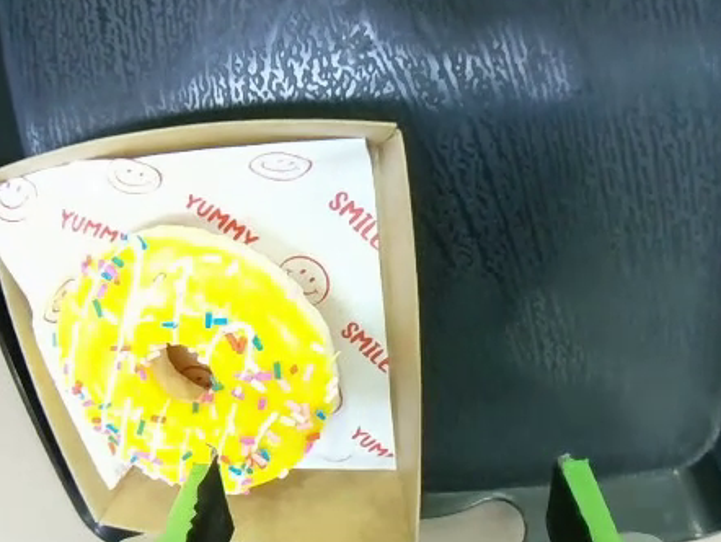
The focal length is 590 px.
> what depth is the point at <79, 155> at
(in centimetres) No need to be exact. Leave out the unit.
16
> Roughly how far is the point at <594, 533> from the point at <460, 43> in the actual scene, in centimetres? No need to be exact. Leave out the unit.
13
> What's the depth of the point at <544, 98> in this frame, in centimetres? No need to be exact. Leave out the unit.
17
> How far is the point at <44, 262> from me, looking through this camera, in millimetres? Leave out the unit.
167
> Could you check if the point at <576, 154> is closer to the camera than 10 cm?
no
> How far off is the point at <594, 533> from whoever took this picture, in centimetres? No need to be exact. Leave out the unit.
10
